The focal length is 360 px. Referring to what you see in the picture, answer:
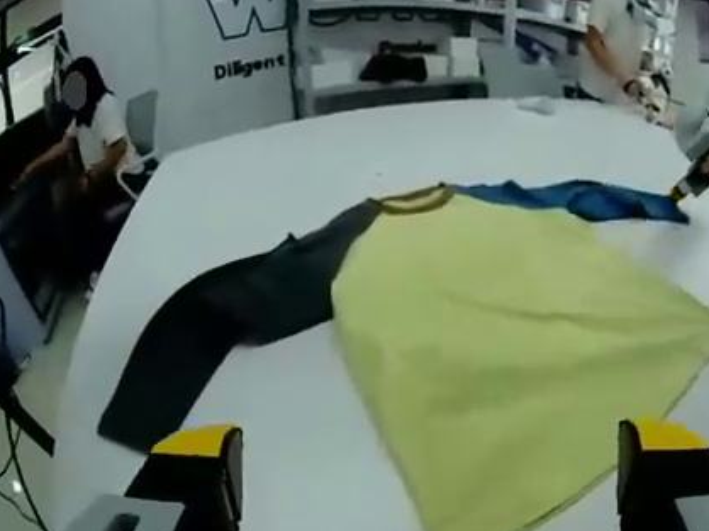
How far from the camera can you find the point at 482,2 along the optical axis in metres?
2.03

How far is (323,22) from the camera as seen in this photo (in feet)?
7.33

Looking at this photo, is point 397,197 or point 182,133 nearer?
point 397,197

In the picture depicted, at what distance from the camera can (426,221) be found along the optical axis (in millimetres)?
444

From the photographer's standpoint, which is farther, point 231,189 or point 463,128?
point 463,128

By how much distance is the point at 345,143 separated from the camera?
0.78 meters

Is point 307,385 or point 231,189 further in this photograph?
point 231,189

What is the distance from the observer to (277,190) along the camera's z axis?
1.941 ft

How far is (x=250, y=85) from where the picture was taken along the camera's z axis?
2.31 meters

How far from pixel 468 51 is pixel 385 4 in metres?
0.76

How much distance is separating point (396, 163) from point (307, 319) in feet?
1.34

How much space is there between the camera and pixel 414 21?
2416 mm

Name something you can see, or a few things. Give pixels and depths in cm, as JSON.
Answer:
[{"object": "white table", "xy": [295, 184], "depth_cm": 60.6}]

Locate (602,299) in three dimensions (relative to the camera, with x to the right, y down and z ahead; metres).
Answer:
(0.242, 0.034, 0.292)

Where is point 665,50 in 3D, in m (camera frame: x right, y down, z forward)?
(3.757, -2.852, 2.634)

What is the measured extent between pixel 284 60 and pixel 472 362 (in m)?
2.65

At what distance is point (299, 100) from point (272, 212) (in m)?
2.22

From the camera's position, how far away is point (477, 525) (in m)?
0.16
